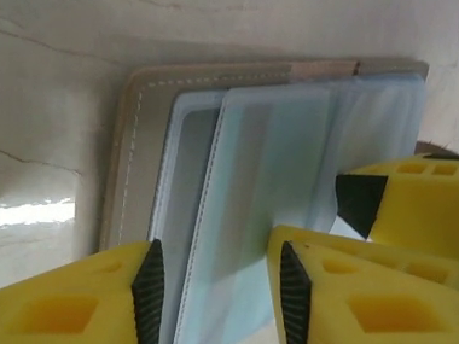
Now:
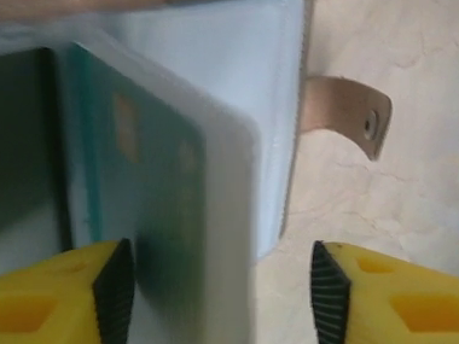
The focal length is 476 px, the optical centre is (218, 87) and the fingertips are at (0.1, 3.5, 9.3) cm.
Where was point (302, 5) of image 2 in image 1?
[422, 84]
